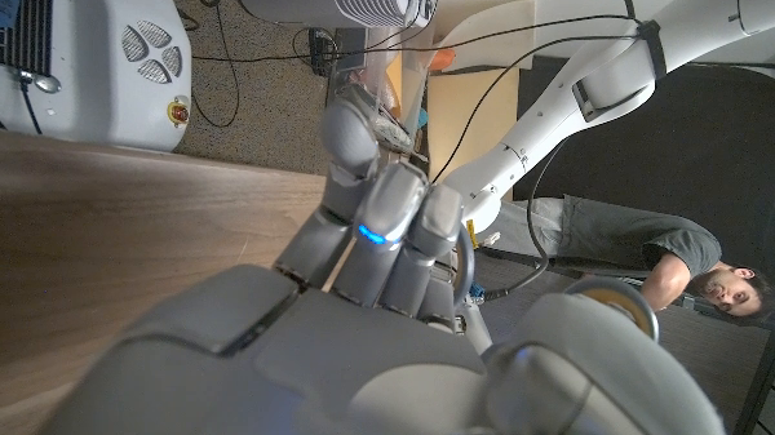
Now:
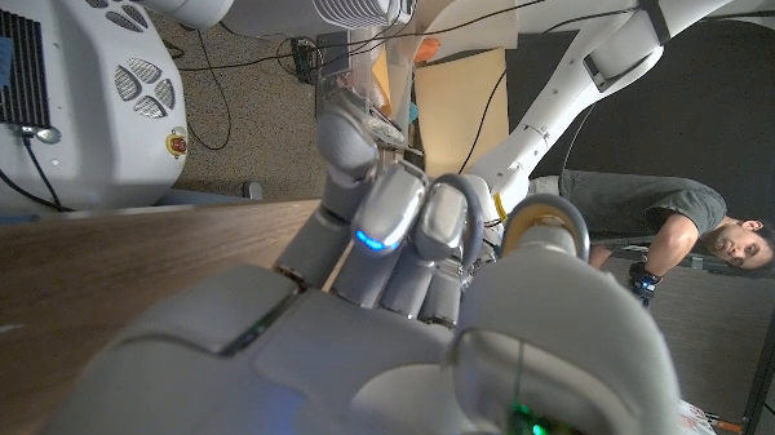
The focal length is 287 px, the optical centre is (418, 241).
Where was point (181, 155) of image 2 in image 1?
[181, 124]
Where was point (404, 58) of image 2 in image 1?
[420, 64]
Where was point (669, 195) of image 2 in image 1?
[666, 233]
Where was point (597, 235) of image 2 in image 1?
[596, 264]
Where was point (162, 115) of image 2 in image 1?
[166, 81]
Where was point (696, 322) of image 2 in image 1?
[682, 362]
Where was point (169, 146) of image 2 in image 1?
[170, 113]
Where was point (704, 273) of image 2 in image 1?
[695, 313]
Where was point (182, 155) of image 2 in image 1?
[183, 124]
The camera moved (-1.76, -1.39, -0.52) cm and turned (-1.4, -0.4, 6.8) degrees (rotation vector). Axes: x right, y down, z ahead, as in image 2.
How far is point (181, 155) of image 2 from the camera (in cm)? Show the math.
Match in image 1: (181, 124)
Lens distortion: small, but non-square pixels can throw off triangulation
Depth ~ 61.7 cm
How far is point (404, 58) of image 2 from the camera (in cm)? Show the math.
Match in image 1: (420, 64)
Lens distortion: small, but non-square pixels can throw off triangulation
Depth ~ 152.2 cm
